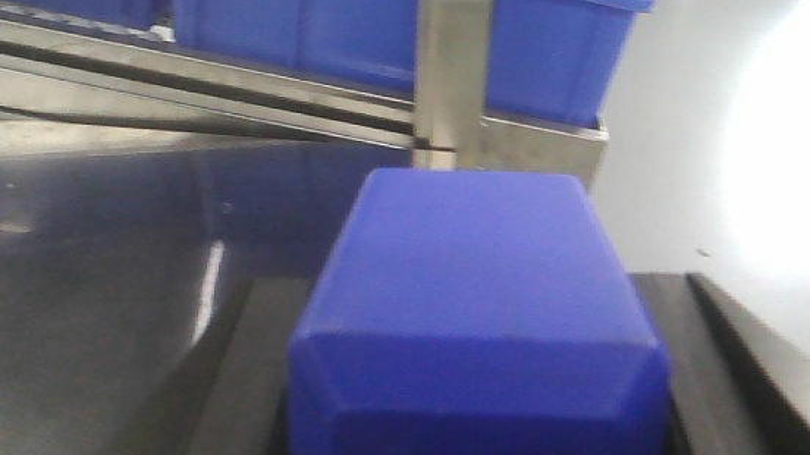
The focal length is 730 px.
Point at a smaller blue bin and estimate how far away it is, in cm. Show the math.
Pixel: (480, 360)
Endpoints: (294, 336), (658, 336)
Apparent span = 658 - 294 = 364 px
Real span: about 3.8 cm
Distance = focal length * real span / apparent span = 730 * 3.8 / 364 = 7.6 cm
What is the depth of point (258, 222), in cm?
57.0
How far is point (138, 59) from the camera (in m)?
0.703
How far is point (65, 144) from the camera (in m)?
0.651
